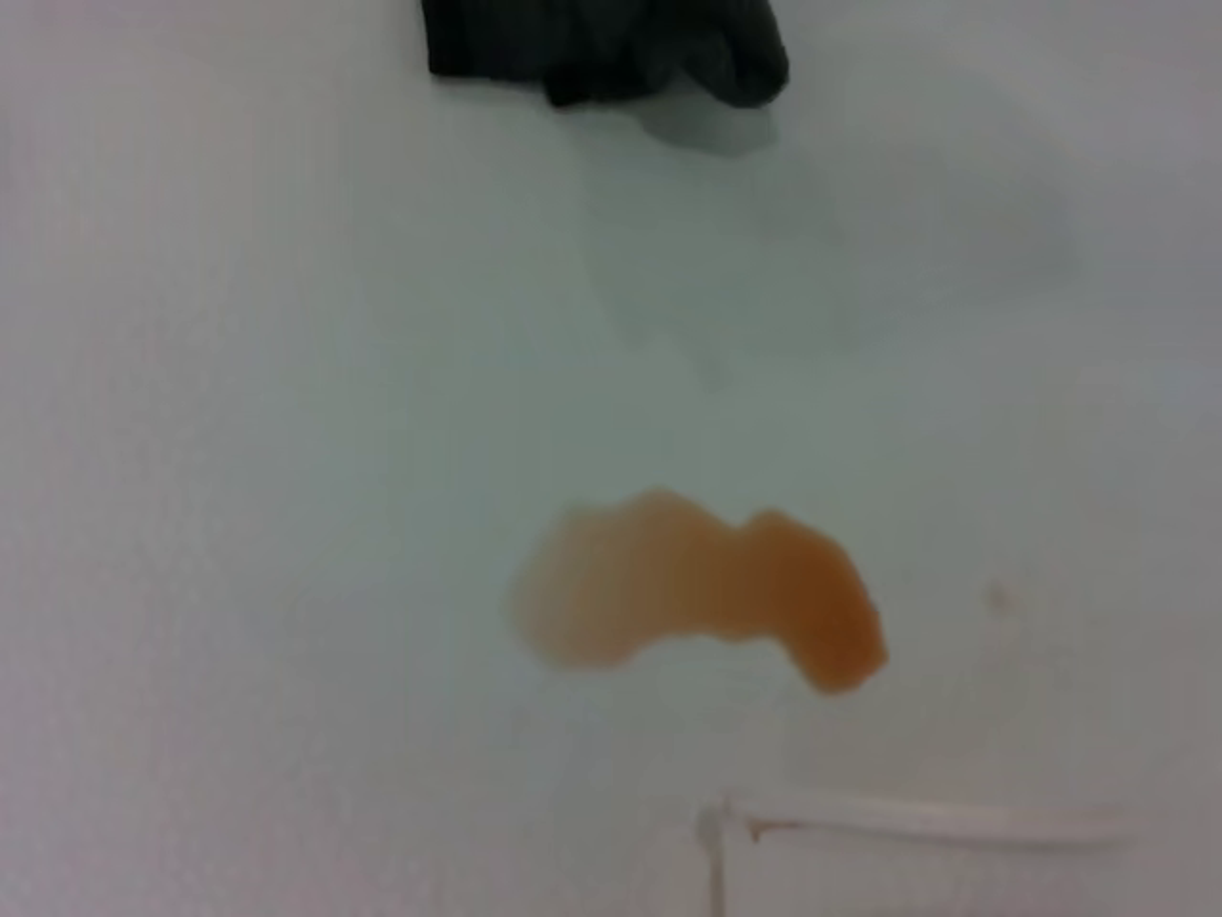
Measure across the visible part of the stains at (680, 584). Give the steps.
Physical size ~ 7.1 cm
Edge pixels: (525, 568), (872, 604)
Size in pixels = sqrt((872 - 525)**2 + (604 - 568)**2) = 349 px
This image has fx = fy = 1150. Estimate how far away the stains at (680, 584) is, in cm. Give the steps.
Depth = focal length * physical size / size in pixels = 1150 * 7.1 / 349 = 23.4 cm
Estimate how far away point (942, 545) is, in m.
0.241
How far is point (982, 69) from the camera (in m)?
0.290
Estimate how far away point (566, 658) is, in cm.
21.1
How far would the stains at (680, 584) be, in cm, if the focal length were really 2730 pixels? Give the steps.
Depth = focal length * physical size / size in pixels = 2730 * 7.1 / 349 = 55.5 cm
